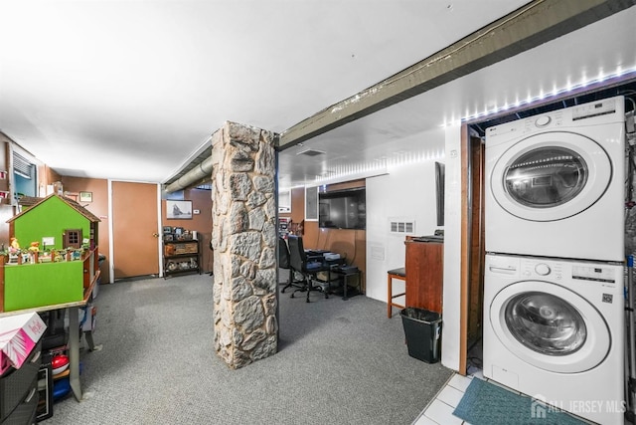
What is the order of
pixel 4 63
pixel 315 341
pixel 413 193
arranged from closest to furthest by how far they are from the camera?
pixel 4 63, pixel 315 341, pixel 413 193

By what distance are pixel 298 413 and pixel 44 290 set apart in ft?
6.06

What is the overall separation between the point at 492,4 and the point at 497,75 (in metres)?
0.59

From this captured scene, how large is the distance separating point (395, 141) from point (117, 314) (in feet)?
13.7

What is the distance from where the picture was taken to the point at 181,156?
3.32m

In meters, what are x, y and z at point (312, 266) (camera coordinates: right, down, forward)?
(-0.09, 0.87, 4.12)

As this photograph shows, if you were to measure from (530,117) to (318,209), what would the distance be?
385 centimetres

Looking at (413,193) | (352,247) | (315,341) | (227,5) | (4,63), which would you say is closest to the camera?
(227,5)

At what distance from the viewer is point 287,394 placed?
5.99ft

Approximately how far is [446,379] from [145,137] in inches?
137

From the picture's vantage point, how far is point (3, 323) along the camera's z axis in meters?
1.38

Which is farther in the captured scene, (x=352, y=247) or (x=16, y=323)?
(x=352, y=247)

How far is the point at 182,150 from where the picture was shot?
119 inches

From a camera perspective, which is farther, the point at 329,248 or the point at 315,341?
the point at 329,248

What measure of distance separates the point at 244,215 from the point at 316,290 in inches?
111

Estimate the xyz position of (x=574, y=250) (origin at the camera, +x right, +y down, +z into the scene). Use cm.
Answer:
(160, 24, 158)

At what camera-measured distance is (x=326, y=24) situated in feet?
3.42

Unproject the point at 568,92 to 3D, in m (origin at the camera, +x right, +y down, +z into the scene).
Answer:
(1.57, -0.75, 1.58)

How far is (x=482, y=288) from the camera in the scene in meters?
2.44

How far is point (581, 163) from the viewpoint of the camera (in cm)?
158

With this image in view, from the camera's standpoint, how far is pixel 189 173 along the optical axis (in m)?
3.93

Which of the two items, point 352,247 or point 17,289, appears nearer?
point 17,289

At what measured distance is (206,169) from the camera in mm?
3324
